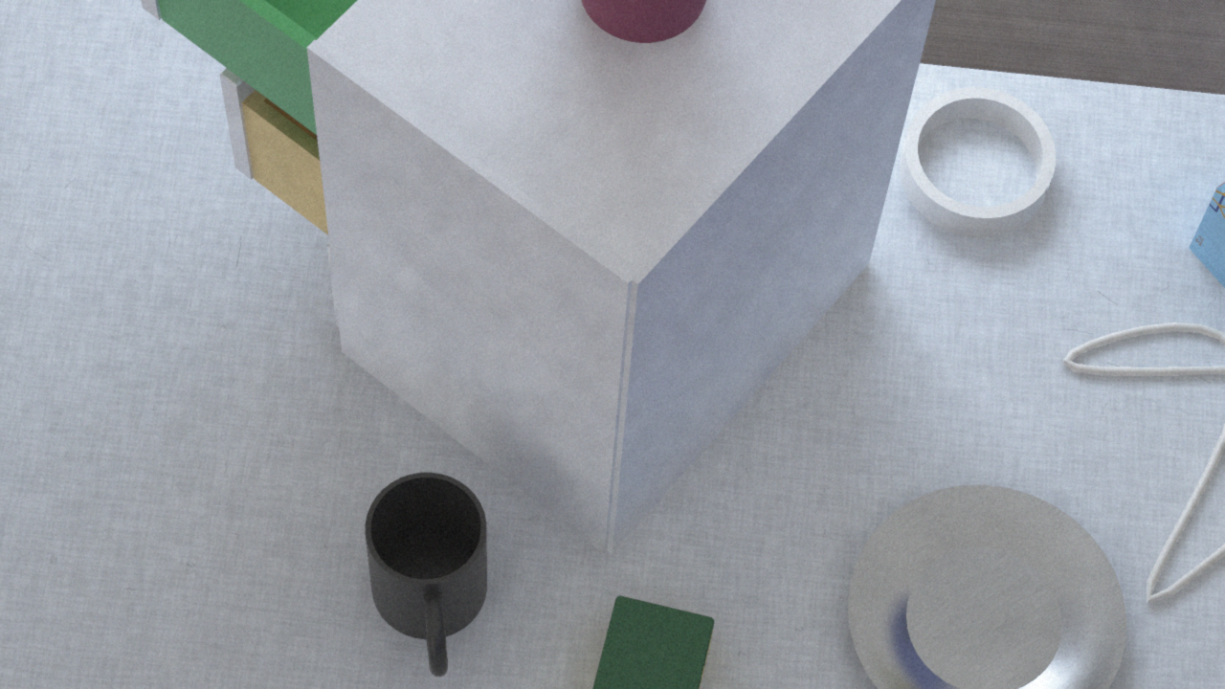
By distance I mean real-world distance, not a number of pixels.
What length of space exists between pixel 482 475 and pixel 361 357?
3.90 inches

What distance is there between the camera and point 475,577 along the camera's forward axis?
4.925ft

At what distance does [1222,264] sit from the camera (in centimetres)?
165.1

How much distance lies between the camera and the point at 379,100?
131.8 cm

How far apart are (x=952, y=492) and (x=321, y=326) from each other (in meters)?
0.38

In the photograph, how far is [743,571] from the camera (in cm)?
157.3

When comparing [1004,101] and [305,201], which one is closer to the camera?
[305,201]

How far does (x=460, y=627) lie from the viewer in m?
1.55

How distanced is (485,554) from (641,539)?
112 millimetres

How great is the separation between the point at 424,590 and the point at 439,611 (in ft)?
0.04

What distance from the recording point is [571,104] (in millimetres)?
1321

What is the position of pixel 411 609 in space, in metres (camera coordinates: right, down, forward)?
(-0.109, 0.144, 1.508)

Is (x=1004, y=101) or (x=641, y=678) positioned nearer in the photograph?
(x=641, y=678)

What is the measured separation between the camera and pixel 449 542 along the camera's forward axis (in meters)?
1.57

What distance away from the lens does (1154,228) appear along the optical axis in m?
1.68

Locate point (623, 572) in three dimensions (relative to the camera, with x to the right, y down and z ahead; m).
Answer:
(0.006, 0.129, 1.570)

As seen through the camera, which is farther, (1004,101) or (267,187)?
(1004,101)
